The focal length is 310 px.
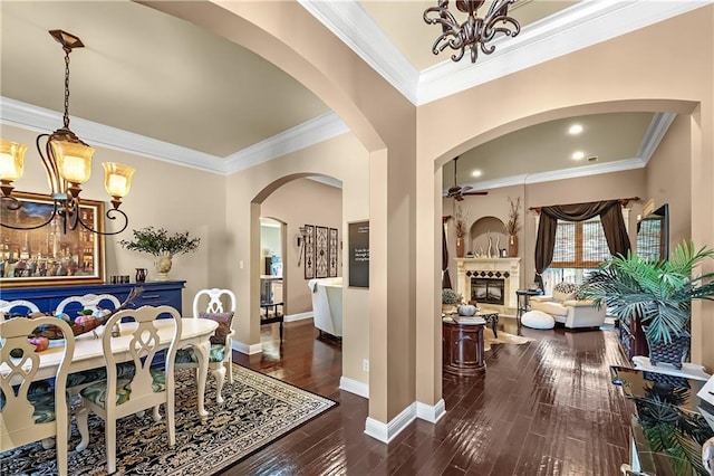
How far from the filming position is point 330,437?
248cm

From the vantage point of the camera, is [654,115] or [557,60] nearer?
[557,60]

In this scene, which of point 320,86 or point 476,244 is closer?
point 320,86

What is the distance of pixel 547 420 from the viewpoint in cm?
271

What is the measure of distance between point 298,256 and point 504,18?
6224mm

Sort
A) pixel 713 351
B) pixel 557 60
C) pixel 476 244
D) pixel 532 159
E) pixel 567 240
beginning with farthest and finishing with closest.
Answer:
1. pixel 476 244
2. pixel 567 240
3. pixel 532 159
4. pixel 557 60
5. pixel 713 351

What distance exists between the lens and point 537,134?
15.8ft

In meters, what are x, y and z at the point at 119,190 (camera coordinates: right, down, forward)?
(-2.11, -0.42, 2.74)

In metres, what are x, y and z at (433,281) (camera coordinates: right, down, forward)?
(0.68, 0.38, 2.74)

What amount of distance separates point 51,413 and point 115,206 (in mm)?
1628

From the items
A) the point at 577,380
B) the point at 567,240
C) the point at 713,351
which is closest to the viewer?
the point at 713,351

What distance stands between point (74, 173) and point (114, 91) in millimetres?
1147

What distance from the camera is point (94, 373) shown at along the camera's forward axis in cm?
264

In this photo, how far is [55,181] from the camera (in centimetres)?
269

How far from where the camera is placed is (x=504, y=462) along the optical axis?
2.17m

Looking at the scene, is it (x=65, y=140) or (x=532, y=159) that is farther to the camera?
(x=532, y=159)

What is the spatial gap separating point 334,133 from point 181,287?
9.61 ft

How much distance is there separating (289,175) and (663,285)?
3.77m

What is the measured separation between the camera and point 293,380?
360 cm

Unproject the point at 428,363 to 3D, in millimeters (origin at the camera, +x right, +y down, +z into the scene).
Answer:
(642, 1120, 2750)

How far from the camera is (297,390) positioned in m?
3.32

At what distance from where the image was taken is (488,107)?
2510mm

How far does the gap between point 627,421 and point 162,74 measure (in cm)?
510
